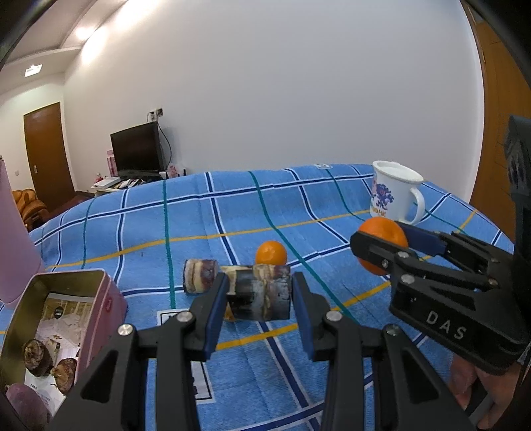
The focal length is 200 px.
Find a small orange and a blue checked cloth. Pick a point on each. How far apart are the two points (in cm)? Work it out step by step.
Small orange: at (270, 252), depth ≈ 21.4 cm
Blue checked cloth: at (298, 206), depth ≈ 33.7 cm
Difference across the image ≈ 8.3 cm
Depth difference = 33.7 − 21.4 = 12.3 cm
Straight-line distance = √(difference across the image² + depth difference²) = √(8.3² + 12.3²) = 14.8 cm
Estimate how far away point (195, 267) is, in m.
0.187
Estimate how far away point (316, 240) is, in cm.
27.3
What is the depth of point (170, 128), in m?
1.437
